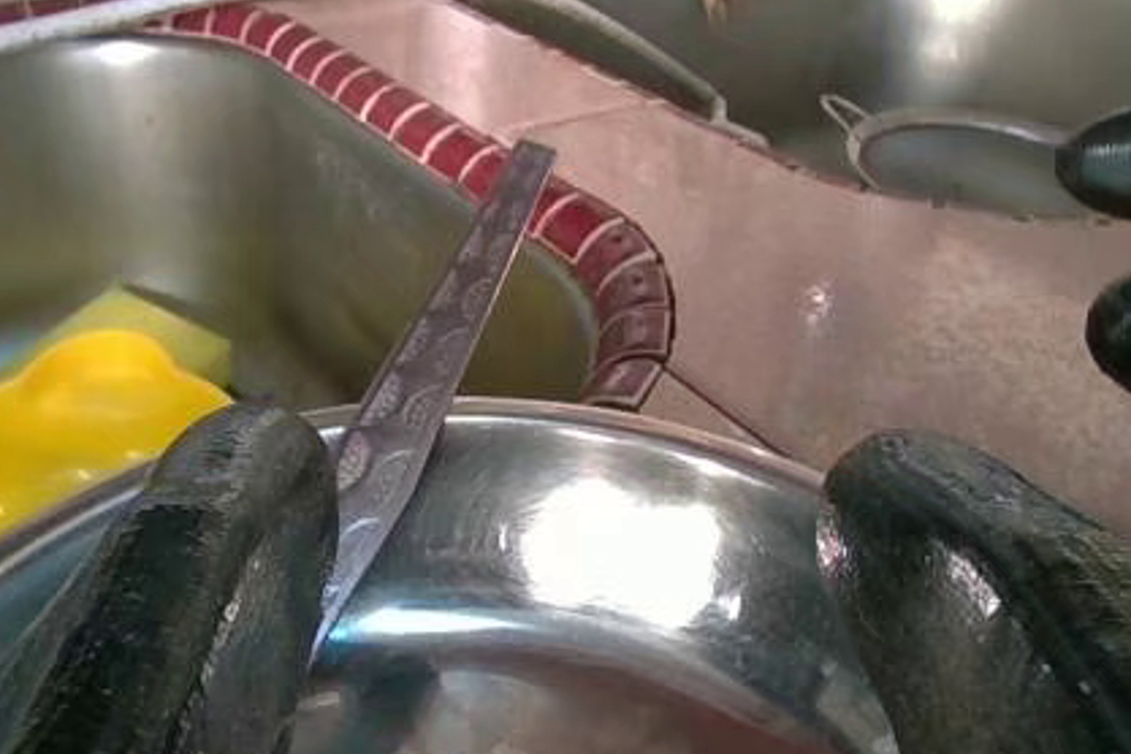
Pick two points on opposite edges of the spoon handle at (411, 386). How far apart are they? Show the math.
Real span: about 1.3 cm
Opposite edges: (377, 371), (449, 404)
Span in pixels = sqrt((449 - 377)^2 + (404 - 371)^2) = 79 px
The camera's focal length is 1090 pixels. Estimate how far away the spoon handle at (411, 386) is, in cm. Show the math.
Distance = focal length * real span / span in pixels = 1090 * 1.3 / 79 = 17.9 cm
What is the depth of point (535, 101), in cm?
36.0
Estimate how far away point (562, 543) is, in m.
0.161
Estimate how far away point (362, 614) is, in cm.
15.4
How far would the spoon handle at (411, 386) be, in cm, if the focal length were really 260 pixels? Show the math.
Distance = focal length * real span / span in pixels = 260 * 1.3 / 79 = 4.3 cm
